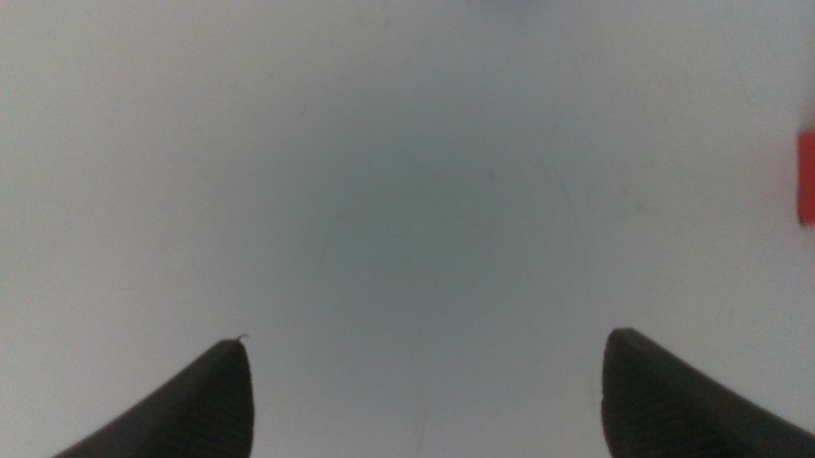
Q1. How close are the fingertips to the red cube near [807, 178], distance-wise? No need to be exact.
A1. 31 centimetres.

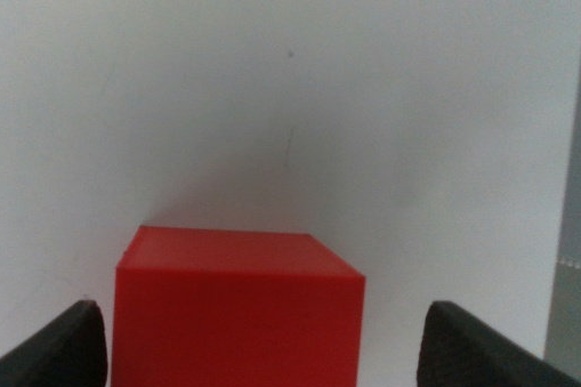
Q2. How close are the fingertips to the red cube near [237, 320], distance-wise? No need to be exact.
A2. 2 centimetres.

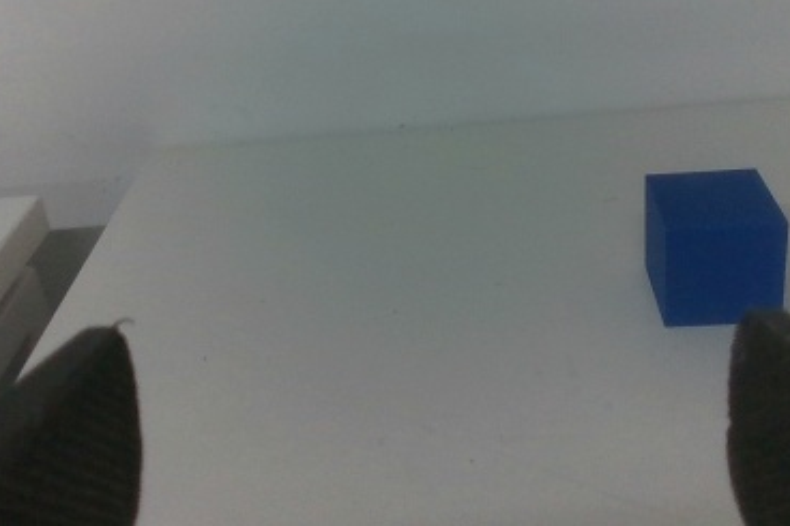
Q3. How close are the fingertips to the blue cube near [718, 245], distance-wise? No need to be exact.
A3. 31 centimetres.

